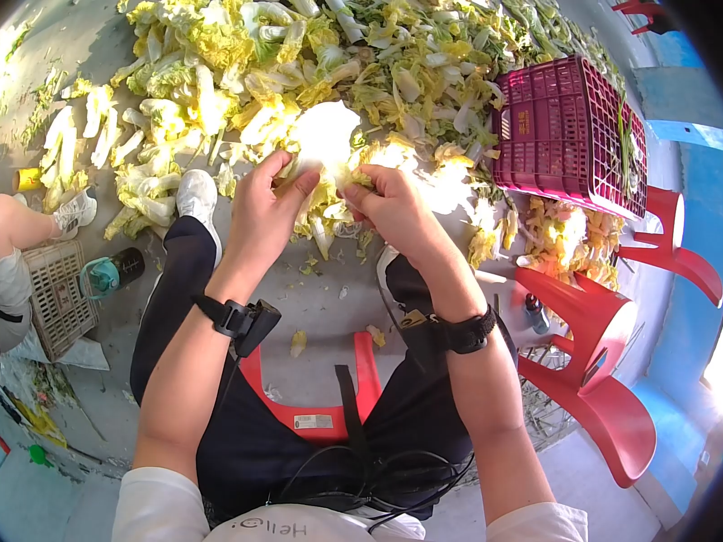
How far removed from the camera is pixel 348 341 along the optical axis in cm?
90.7

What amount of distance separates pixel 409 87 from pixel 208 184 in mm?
635

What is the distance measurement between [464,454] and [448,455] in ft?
0.097

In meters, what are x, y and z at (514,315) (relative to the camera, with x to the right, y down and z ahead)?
(0.645, 0.182, 1.028)

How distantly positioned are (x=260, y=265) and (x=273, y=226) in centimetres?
4.2

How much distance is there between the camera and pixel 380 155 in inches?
29.24

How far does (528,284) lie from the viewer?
36.78 inches

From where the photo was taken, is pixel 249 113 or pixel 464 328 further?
pixel 249 113

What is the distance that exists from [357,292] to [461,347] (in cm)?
61.5

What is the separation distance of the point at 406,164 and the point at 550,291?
0.673m

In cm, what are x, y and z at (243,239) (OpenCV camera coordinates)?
(-11.7, -3.3, 25.8)

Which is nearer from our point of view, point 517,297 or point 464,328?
point 464,328

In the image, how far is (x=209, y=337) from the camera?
0.243m

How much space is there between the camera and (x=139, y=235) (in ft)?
2.229

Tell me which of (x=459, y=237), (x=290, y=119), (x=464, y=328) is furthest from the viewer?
(x=459, y=237)

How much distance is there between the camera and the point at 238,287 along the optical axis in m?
0.258

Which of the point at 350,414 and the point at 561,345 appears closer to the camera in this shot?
the point at 350,414

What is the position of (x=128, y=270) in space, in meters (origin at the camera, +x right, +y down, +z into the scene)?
(-0.690, -0.008, 0.610)

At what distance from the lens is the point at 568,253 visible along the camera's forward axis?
926 millimetres

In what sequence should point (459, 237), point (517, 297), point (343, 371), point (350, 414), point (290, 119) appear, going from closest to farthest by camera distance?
point (350, 414) < point (343, 371) < point (290, 119) < point (459, 237) < point (517, 297)

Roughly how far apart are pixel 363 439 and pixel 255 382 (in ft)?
1.076

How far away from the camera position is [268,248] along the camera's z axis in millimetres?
266

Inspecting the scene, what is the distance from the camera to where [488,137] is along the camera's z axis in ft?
2.474
